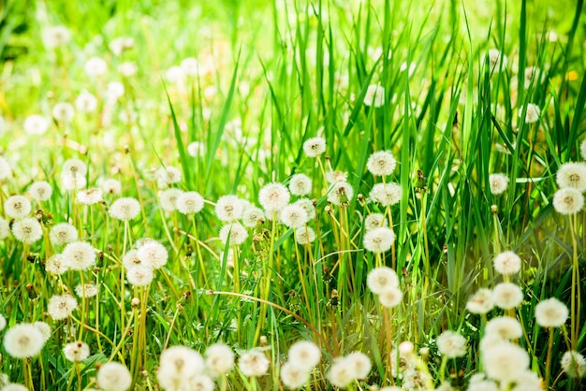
(1) Which sits further from the lens, the white dandelion puffball at pixel (219,359) or the spot at (273,329)?
Solution: The spot at (273,329).
(2) Distance to the spot at (485,186) exceeds distance to the dandelion seed at pixel (505,327) by how much, in m?
Solution: 0.33 meters.
(3) Not the pixel distance, the real one: how far is the dandelion seed at pixel (505,327) from the spot at (569,176), in m?
Solution: 0.31 meters.
